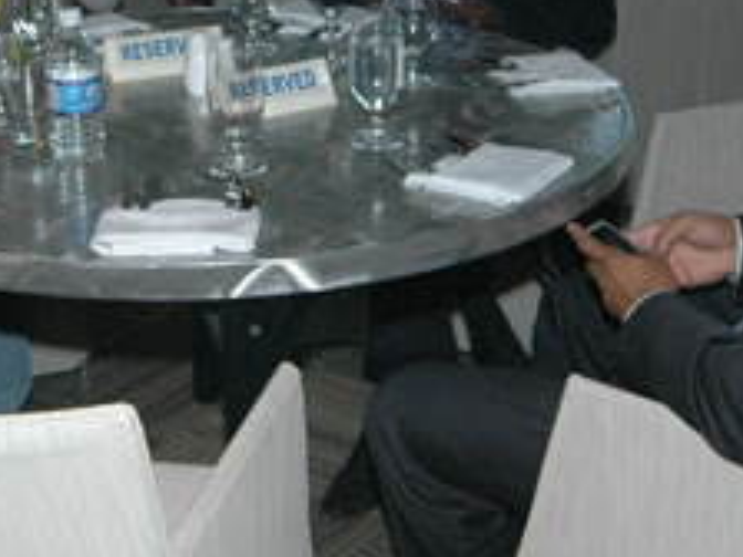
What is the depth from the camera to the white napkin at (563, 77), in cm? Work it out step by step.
Edge pixels: (492, 76), (607, 71)
True span parallel to the image plane: about 20.3 cm
Span in the image = sqrt((607 - 492)^2 + (76 - 71)^2) = 115 px
Focal length: about 1560 px
Distance = focal length * true span / span in the image = 1560 * 20.3 / 115 = 275.4 cm
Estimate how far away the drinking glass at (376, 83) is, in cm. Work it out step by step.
Edge pixels: (376, 14), (381, 153)
True span parallel to the image plane: about 21.4 cm
Span in the image = sqrt((381 - 376)^2 + (153 - 14)^2) = 139 px
Distance = focal length * true span / span in the image = 1560 * 21.4 / 139 = 240.2 cm
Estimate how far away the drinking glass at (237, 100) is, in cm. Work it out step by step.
Edge pixels: (234, 37), (236, 181)
True span parallel to the image plane: about 21.7 cm
Span in the image = sqrt((236 - 234)^2 + (181 - 37)^2) = 144 px
Distance = focal length * true span / span in the image = 1560 * 21.7 / 144 = 235.1 cm
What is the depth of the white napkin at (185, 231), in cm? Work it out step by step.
Edge pixels: (94, 227), (259, 227)
True span parallel to the image plane: about 21.7 cm
Span in the image = 259 - 94 = 165 px
Distance = focal length * true span / span in the image = 1560 * 21.7 / 165 = 205.2 cm
